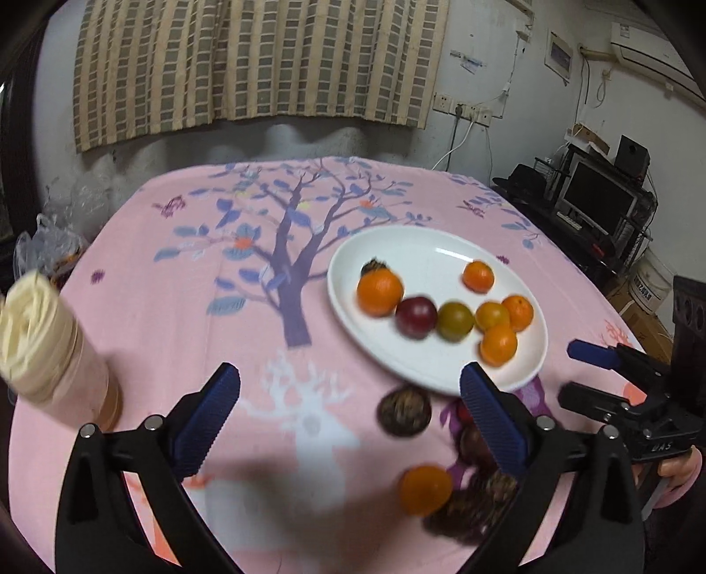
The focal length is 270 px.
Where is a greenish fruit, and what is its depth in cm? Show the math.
Pixel: (455, 321)
Edges: (439, 335), (468, 307)
Size in pixels = sqrt((468 - 439)^2 + (335 - 307)^2) = 40 px
Real size: about 3.8 cm
Depth = focal length * real size / size in pixels = 270 * 3.8 / 40 = 25.6 cm
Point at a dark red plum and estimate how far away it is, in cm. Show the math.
Pixel: (415, 317)
Edges: (409, 337), (423, 296)
Size in pixels = sqrt((423 - 409)^2 + (337 - 296)^2) = 43 px
Real size: about 3.9 cm
Depth = focal length * real size / size in pixels = 270 * 3.9 / 43 = 24.5 cm
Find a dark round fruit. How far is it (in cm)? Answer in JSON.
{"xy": [403, 410], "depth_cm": 18.5}
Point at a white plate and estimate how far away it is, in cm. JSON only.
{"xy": [423, 247], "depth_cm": 36.4}
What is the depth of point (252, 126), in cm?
83.6
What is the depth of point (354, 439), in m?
0.182
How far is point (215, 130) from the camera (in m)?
0.798
